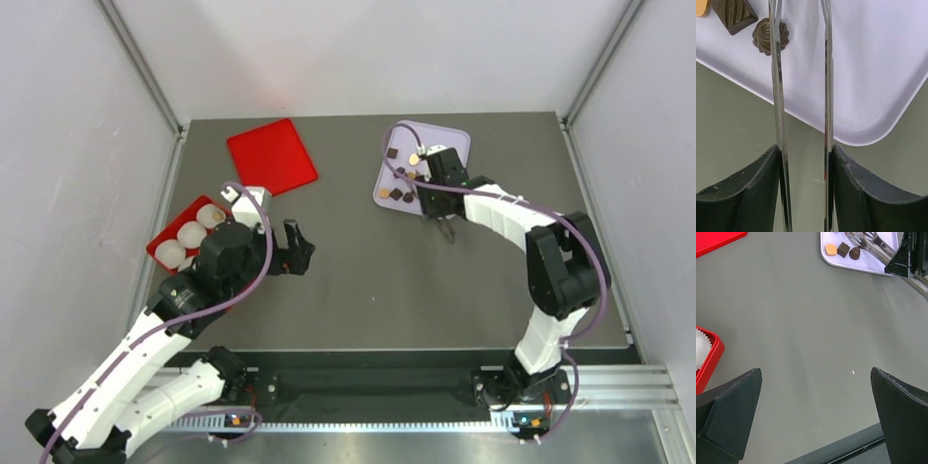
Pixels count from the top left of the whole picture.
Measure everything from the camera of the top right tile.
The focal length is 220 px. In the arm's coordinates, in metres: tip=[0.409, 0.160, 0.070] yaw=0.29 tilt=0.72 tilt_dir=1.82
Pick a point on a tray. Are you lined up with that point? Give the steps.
Tray: pixel (882, 69)
Going straight down, the gripper lands at: (804, 133)
Error right in the image ~ 0.068 m
Error up in the image ~ 0.058 m
Image right, in the arm's axes = (cos(yaw), sin(yaw)) = (cos(0.29), sin(0.29)) = (0.958, 0.286)
Image up, in the arm's axes = (-sin(yaw), cos(yaw)) = (-0.286, 0.958)
Move = error right * image right + error up * image up = 0.068 * (0.958, 0.286) + 0.058 * (-0.286, 0.958) = (0.049, 0.075) m
New position = tip + move = (0.409, 0.160) + (0.049, 0.075) = (0.458, 0.235) m
Distance to move = sqrt(0.049**2 + 0.075**2) = 0.090 m
Lined up (within 0.02 m)? 0.090 >= 0.02, so no
